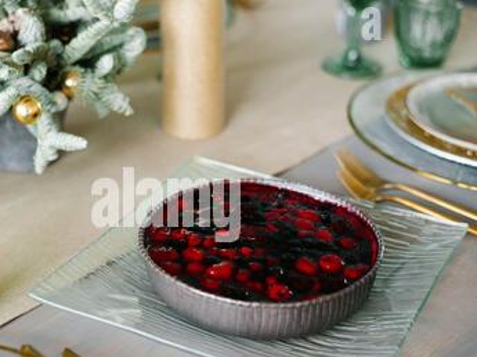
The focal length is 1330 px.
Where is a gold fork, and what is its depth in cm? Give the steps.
Position in the image: (379, 197)
Edges: (338, 176), (476, 230)
Apparent size = sqrt((476 - 338)**2 + (230 - 176)**2) = 148 px
Real size ~ 13.6 cm
Distance = focal length * real size / apparent size = 1330 * 13.6 / 148 = 122.2 cm
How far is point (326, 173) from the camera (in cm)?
125.8
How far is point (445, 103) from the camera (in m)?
1.331
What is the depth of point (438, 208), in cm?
119.1
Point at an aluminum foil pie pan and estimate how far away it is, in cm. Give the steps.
Position in the image: (262, 312)
Edges: (156, 289), (372, 284)
Apparent size = sqrt((372 - 156)**2 + (289 - 284)**2) = 216 px
Real size ~ 15.9 cm
Distance = focal length * real size / apparent size = 1330 * 15.9 / 216 = 97.9 cm
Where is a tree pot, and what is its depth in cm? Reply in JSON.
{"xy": [10, 143], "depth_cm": 124.4}
